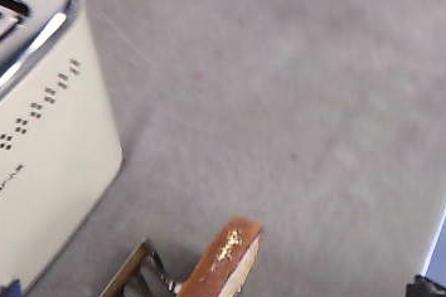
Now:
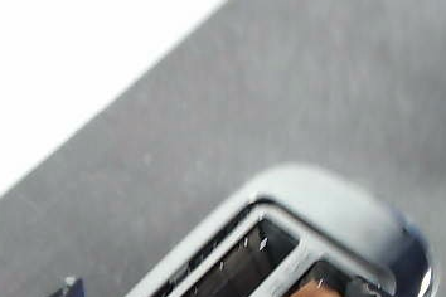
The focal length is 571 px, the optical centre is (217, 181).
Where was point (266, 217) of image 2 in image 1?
out of view
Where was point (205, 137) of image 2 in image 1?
out of view
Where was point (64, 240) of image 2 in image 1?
out of view
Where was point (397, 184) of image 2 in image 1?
[102, 26]
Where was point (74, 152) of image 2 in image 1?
out of view
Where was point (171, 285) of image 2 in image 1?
out of view
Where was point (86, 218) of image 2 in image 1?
out of view
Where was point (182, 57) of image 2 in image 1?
out of view
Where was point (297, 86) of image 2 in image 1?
out of view
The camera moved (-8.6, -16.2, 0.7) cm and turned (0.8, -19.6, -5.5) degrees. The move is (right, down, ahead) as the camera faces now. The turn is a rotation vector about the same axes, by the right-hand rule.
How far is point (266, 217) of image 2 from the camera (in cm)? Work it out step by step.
Same point in image 1: out of view, so can't triangulate
Depth ≈ 40.4 cm
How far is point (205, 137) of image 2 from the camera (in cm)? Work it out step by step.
Same point in image 1: out of view, so can't triangulate
Depth ≈ 72.0 cm
